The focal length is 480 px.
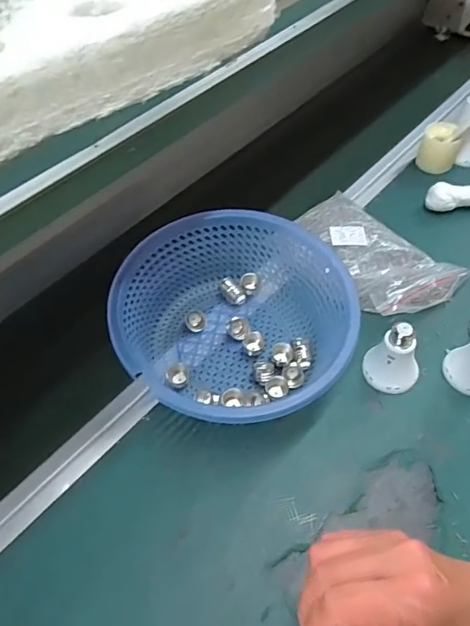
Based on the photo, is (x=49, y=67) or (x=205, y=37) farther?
(x=205, y=37)

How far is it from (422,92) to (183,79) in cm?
103.3

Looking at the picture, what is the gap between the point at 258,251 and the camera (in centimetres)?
63.9

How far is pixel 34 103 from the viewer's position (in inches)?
8.17

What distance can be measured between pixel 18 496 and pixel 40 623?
12.6cm

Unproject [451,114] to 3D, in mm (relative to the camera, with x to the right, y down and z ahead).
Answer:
(401, -368, 884)

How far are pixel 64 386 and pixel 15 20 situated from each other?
508mm

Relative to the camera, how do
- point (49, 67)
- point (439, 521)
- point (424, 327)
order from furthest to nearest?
point (424, 327)
point (439, 521)
point (49, 67)

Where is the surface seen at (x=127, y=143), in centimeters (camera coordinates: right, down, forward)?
(-21.3, -33.7, 94.8)

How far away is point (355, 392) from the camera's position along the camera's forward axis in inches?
22.60

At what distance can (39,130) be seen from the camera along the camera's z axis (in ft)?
0.70

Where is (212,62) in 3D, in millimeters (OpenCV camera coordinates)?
(-12, -131, 250)

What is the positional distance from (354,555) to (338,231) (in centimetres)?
50.7

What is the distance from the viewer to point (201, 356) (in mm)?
610

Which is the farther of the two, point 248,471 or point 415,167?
point 415,167

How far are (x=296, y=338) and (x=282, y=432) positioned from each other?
132 millimetres

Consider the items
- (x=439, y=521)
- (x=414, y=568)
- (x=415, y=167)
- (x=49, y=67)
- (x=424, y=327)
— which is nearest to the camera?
(x=49, y=67)

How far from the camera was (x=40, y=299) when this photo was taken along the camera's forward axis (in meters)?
0.65

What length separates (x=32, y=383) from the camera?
642 millimetres

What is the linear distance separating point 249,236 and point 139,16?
1.367ft

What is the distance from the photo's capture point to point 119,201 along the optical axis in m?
0.73

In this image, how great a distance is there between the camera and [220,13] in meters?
0.24

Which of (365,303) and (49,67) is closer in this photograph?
(49,67)
